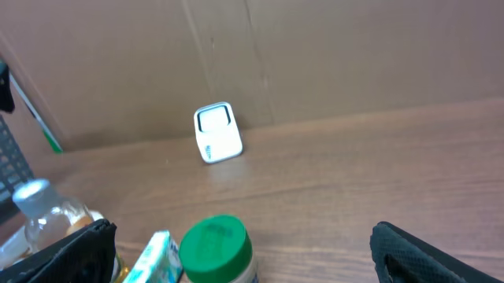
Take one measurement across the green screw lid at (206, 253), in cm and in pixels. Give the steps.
Actual size: about 6.1 cm
Opposite edges: (182, 262), (248, 240)
Apparent size = sqrt((248 - 182)^2 + (262 - 240)^2) = 70 px
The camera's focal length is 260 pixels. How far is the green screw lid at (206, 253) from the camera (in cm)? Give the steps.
Depth = focal length * actual size / apparent size = 260 * 6.1 / 70 = 22.7 cm
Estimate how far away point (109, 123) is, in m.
0.83
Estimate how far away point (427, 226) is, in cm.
28.8
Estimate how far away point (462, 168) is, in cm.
35.3
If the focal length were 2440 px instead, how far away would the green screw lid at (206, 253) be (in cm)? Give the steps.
Depth = focal length * actual size / apparent size = 2440 * 6.1 / 70 = 212.6 cm
